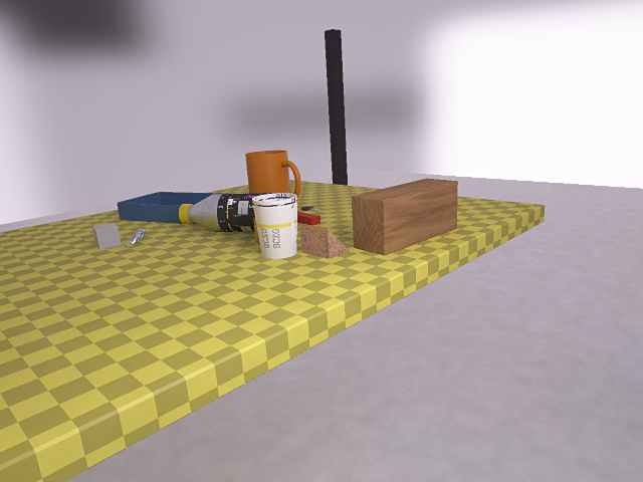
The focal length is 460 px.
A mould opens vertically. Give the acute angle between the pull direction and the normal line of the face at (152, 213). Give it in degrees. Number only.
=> 90
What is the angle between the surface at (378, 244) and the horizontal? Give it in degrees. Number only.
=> 90
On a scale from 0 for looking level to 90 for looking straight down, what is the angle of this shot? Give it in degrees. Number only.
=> 16
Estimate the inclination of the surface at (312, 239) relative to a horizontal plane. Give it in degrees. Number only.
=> 90
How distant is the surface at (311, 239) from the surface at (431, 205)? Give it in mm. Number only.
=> 162
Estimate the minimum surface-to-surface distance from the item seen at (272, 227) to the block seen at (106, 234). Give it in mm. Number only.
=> 225
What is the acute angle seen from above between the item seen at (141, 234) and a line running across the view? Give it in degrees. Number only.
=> 86
